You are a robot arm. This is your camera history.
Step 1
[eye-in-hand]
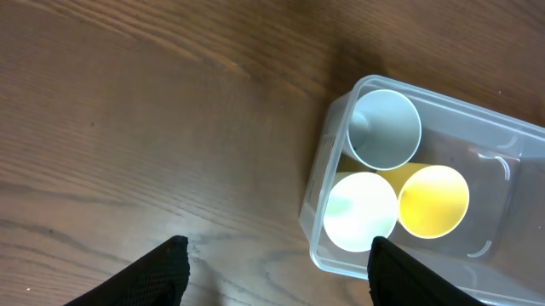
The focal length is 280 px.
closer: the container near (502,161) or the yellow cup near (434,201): The yellow cup
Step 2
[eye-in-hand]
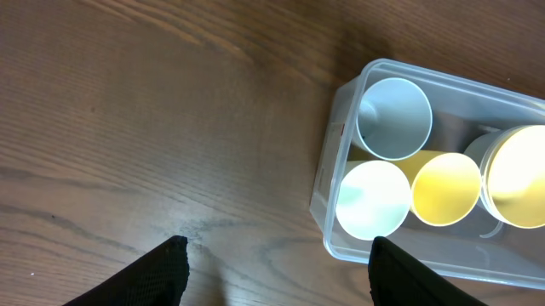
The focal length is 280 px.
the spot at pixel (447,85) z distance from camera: 27 cm
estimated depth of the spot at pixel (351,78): 34 cm
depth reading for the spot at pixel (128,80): 30 cm
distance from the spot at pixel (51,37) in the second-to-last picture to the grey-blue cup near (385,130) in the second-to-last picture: 38 cm
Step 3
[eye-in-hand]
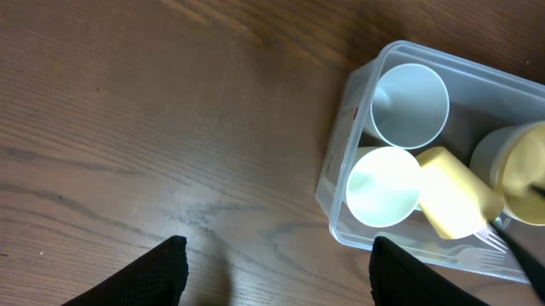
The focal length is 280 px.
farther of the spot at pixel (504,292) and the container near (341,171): The spot at pixel (504,292)
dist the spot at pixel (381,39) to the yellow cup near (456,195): 19 cm
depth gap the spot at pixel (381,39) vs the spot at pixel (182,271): 23 cm
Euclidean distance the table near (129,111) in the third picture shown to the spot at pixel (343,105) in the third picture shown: 24 cm
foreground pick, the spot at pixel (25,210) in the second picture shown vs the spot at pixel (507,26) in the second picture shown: The spot at pixel (25,210) in the second picture shown
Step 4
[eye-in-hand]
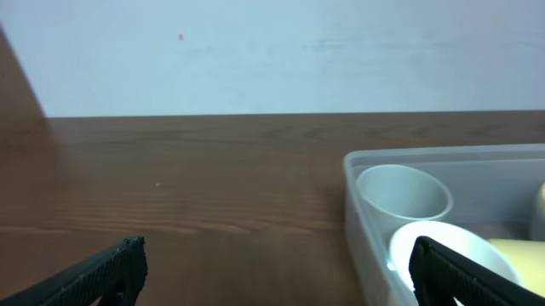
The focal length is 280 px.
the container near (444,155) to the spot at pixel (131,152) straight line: 47 cm
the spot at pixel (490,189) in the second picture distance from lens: 31 cm
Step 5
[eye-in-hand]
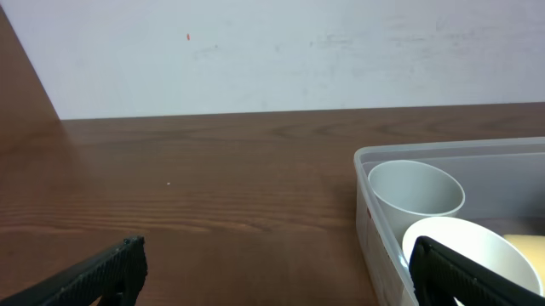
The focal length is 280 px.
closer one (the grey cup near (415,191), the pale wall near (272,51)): The grey cup
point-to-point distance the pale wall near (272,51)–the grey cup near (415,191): 37 cm
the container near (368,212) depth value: 22 cm
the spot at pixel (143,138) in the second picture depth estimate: 31 cm
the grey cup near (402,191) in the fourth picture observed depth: 28 cm
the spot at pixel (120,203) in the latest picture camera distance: 38 cm
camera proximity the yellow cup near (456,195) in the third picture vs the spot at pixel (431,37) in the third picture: The yellow cup near (456,195) in the third picture
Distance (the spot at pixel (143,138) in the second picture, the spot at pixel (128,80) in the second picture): 7 cm
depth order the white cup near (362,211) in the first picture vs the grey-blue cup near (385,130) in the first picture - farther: The grey-blue cup
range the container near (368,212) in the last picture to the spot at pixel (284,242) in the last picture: 12 cm
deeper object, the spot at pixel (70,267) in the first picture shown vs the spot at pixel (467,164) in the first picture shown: The spot at pixel (467,164) in the first picture shown
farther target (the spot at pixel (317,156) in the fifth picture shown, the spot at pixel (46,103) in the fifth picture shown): The spot at pixel (46,103) in the fifth picture shown
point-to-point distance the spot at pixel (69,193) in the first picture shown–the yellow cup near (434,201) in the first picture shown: 40 cm
